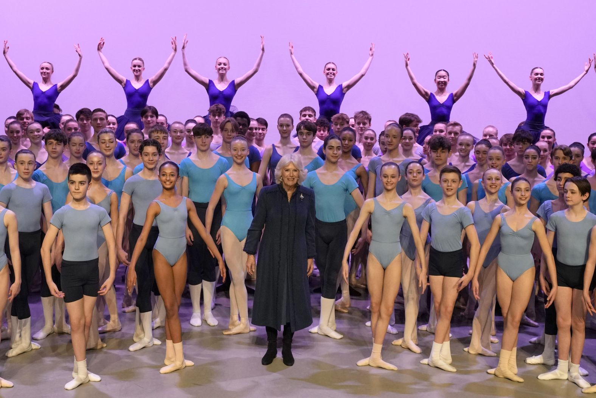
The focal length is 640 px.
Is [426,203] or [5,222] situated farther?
[426,203]

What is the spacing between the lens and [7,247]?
174 inches

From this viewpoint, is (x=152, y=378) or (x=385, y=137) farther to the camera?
(x=385, y=137)

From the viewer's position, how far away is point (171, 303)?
401cm

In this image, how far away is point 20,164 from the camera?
4242mm

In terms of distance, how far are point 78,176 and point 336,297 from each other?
268cm

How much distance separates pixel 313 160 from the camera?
205 inches

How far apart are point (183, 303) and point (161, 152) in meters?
1.39

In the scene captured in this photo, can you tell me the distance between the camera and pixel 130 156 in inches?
207

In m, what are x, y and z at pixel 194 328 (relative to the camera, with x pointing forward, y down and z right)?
(4.80, 0.98, -0.78)

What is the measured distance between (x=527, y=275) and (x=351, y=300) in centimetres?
190

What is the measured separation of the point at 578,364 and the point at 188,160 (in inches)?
123

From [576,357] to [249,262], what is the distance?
215 centimetres

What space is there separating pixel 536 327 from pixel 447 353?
4.04 feet

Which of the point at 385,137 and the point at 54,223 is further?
the point at 385,137

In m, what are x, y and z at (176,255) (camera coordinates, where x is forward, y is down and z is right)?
(4.02, 0.35, -0.77)

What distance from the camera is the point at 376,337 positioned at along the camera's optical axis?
418 cm

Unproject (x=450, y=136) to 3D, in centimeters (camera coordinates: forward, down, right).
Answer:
(580, -56, 139)

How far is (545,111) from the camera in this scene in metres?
7.04

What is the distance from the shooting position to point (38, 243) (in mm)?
4430

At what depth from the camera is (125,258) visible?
446cm
